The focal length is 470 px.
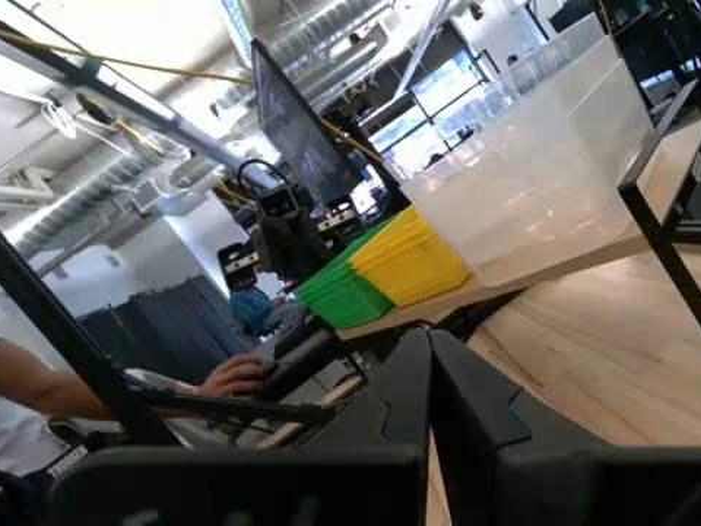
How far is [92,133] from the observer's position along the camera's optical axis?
384.7cm

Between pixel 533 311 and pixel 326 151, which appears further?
pixel 326 151

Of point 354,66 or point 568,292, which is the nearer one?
point 568,292

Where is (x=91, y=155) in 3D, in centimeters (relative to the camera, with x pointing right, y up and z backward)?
(-214.6, 89.4, -409.3)

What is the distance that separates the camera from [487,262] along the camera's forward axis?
361 millimetres

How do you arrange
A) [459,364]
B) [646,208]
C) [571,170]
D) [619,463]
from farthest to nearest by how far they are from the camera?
[571,170] > [646,208] > [459,364] > [619,463]

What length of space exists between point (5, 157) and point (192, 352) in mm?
2166

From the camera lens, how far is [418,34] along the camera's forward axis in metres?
4.570

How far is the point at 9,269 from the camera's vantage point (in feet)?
2.124

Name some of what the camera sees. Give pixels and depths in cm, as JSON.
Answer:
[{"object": "table", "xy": [611, 351], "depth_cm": 43.7}]

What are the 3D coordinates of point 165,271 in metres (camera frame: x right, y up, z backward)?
(-1.745, -0.078, -4.639)

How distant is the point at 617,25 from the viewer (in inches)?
135.19

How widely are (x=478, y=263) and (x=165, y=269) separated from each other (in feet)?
15.278

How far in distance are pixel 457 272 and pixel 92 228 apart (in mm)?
4669

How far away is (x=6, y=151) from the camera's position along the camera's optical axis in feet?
11.596

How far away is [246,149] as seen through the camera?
4.428 m

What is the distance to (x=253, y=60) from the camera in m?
1.095

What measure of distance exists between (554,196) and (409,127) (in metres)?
4.710
